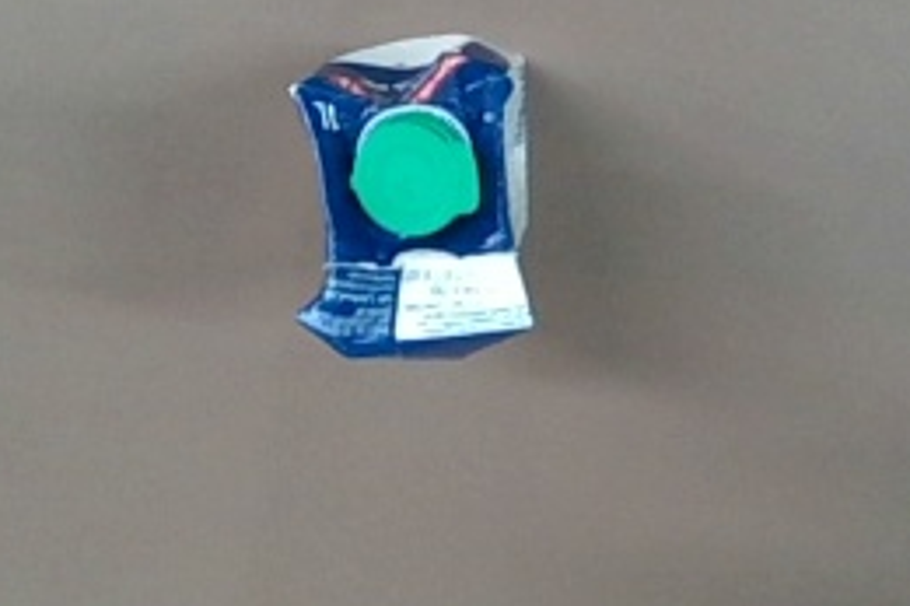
- Jaw opening for the green cap? In inches, please.
- Roughly 1.3in
- what is distance of the green cap to the camera
In inches, please.
- Roughly 13.9in
